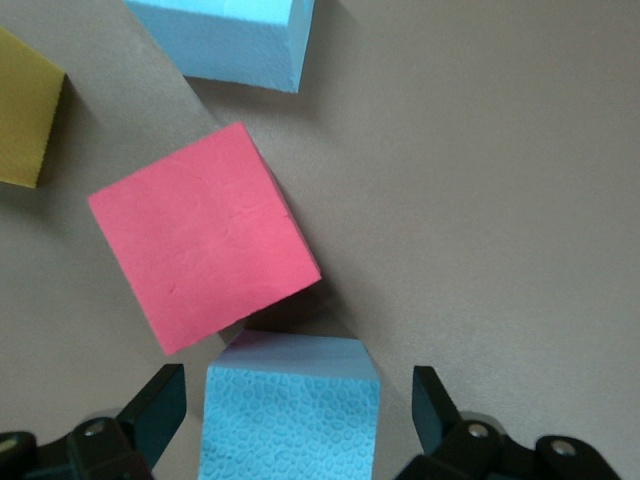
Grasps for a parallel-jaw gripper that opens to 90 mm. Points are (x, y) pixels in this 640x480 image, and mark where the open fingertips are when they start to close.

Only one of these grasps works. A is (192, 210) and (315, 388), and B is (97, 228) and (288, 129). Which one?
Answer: B

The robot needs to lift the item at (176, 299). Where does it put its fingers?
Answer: [[134, 300], [329, 204]]

